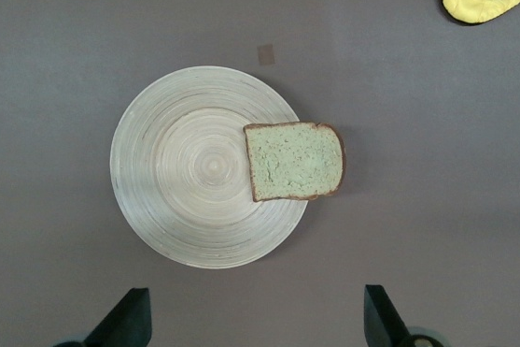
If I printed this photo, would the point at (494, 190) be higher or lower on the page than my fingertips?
Higher.

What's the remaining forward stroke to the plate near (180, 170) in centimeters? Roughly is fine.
40 cm.

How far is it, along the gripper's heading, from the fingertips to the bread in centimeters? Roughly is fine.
36 cm.

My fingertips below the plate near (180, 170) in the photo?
Yes.

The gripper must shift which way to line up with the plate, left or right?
Left.

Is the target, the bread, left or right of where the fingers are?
Right.

